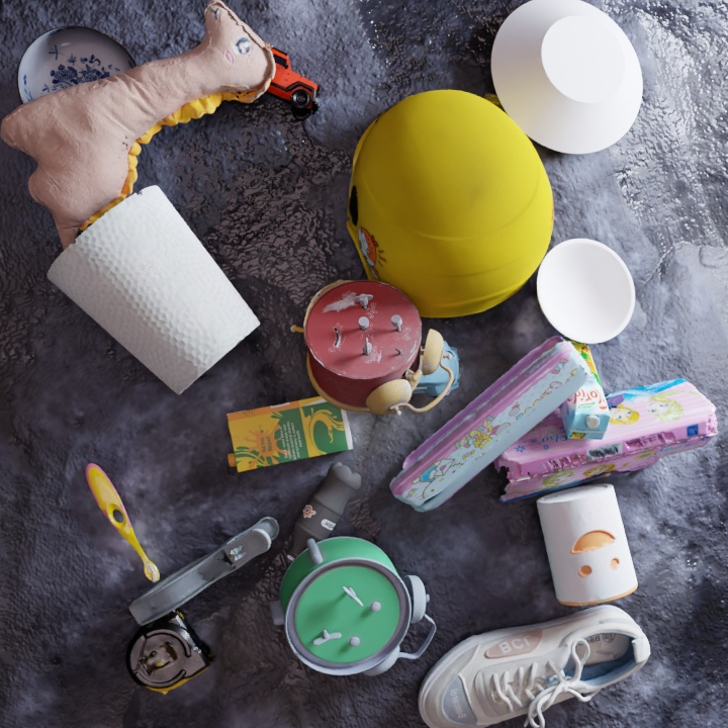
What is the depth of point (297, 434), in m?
0.911
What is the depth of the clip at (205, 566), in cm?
91.3
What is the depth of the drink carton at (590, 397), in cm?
93.1
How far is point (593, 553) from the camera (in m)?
0.902
